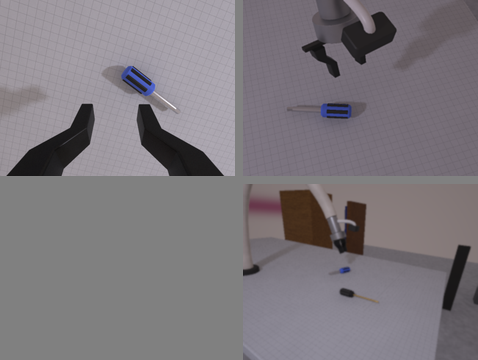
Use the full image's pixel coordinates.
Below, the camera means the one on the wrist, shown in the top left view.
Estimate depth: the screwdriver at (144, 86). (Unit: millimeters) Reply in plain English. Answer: The screwdriver at (144, 86) lies at roughly 162 mm from the camera.
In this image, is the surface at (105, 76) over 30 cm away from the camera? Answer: No
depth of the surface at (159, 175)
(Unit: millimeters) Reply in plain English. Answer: The distance between the lens and the surface at (159, 175) is 219 mm.
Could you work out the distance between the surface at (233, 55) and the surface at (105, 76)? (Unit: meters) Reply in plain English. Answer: The surface at (233, 55) and the surface at (105, 76) sit about 0.202 m from each other.
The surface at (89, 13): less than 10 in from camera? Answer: Yes
